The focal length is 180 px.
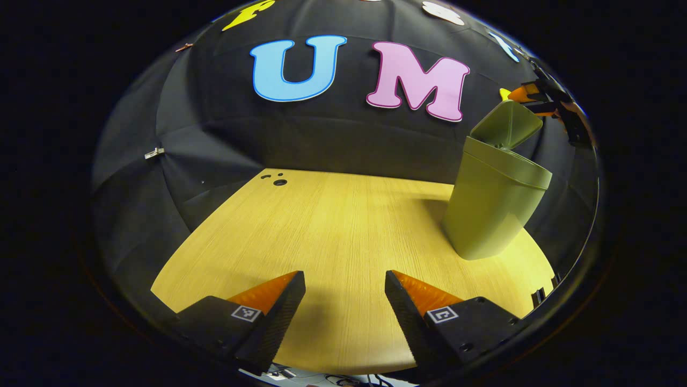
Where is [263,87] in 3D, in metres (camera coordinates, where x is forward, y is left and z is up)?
(0.415, 0.271, 0.424)

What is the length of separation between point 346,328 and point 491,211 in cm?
35.8

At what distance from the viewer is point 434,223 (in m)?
0.467

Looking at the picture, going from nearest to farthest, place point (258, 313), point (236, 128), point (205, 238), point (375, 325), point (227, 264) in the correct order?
point (258, 313) → point (375, 325) → point (227, 264) → point (205, 238) → point (236, 128)

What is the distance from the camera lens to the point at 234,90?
1.345 feet

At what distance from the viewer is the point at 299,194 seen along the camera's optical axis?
562 millimetres

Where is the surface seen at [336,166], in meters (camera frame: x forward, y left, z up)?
(0.662, 0.033, 0.141)

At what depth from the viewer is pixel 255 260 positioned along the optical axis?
31.2 cm

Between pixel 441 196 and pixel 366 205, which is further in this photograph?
pixel 441 196

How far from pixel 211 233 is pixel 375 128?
635mm

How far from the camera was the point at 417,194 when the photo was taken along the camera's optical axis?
61.7 centimetres

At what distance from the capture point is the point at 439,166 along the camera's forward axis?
2.000ft

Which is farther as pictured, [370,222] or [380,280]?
[370,222]

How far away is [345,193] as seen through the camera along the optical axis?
59.2cm

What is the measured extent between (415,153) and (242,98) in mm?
690

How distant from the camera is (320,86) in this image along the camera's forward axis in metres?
0.439

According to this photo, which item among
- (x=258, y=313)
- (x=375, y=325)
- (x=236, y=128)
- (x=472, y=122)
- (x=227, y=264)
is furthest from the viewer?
(x=236, y=128)

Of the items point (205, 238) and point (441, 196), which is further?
point (441, 196)

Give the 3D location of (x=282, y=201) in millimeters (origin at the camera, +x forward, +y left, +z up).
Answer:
(523, 198, -10)

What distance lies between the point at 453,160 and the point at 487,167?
0.383 metres

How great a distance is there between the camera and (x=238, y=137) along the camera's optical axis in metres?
0.558

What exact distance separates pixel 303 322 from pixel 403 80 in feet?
2.427

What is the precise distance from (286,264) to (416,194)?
525 mm
